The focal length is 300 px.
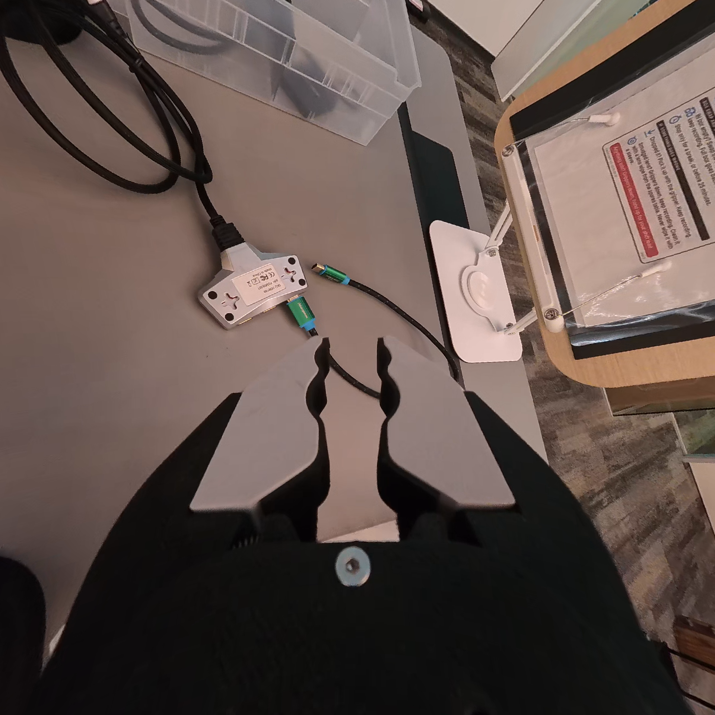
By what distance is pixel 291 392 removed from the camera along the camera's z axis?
95 mm

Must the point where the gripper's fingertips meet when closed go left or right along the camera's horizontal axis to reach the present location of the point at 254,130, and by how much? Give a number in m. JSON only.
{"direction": "left", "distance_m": 0.115}

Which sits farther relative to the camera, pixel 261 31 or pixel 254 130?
pixel 254 130

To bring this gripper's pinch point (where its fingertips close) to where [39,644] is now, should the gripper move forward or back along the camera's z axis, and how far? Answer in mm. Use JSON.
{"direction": "forward", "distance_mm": 25}

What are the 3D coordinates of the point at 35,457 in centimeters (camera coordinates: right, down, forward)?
(-20.5, 6.4, 19.1)

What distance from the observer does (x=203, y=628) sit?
0.044 metres

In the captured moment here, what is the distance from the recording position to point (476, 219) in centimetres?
52.9

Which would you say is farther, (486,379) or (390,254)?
(486,379)

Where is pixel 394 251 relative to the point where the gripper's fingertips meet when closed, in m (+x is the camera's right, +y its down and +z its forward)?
(0.051, -0.135, 0.259)

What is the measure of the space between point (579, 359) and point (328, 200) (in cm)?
32.6

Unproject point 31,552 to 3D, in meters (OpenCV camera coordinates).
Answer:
(-0.197, 0.118, 0.181)

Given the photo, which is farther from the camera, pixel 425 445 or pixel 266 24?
pixel 266 24

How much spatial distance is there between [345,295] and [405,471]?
0.294 metres

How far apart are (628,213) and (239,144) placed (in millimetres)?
390

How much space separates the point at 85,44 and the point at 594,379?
0.554 m

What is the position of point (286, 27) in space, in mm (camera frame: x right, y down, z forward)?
(-65, -305, 278)

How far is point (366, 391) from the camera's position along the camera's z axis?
12.68 inches

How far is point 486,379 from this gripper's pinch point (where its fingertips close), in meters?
0.352

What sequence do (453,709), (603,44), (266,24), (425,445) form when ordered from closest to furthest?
(453,709) → (425,445) → (266,24) → (603,44)

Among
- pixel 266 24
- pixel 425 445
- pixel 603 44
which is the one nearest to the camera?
pixel 425 445

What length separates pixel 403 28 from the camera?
14.48 inches

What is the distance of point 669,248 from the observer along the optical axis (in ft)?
0.845

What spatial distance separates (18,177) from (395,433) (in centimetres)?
33.2

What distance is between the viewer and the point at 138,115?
275 millimetres

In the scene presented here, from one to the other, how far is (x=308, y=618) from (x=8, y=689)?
246 mm

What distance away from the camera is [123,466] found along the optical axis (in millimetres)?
212

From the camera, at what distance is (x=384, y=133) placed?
0.454 meters
